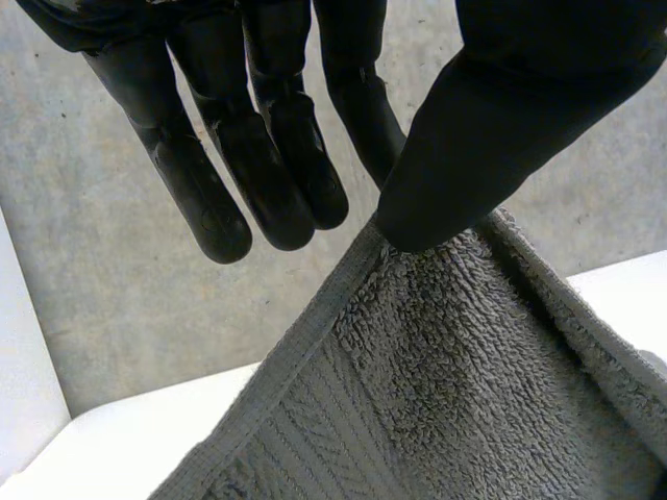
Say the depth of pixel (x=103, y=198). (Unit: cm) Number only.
65.3

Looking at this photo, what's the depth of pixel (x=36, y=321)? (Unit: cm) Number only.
64.3

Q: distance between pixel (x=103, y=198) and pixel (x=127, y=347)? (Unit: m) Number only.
0.250

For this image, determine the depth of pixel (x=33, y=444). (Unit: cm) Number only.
56.1

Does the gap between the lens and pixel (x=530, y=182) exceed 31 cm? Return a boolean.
true

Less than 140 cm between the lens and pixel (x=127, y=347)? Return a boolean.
true

